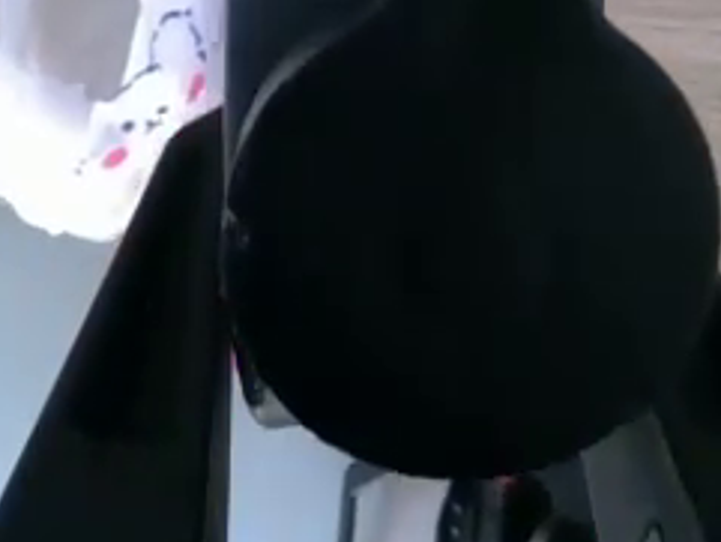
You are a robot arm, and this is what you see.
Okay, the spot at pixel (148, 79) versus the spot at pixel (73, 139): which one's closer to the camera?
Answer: The spot at pixel (148, 79) is closest.
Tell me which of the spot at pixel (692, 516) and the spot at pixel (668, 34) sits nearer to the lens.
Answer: The spot at pixel (692, 516) is nearer.
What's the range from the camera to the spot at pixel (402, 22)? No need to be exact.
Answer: I'd say 0.07 metres.
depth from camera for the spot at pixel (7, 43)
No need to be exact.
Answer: Maybe 0.54 metres.
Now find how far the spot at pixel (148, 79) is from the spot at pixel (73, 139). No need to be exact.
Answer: Somewhere around 0.11 metres.
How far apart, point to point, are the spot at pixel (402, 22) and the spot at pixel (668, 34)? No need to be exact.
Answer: Estimated: 0.31 metres.
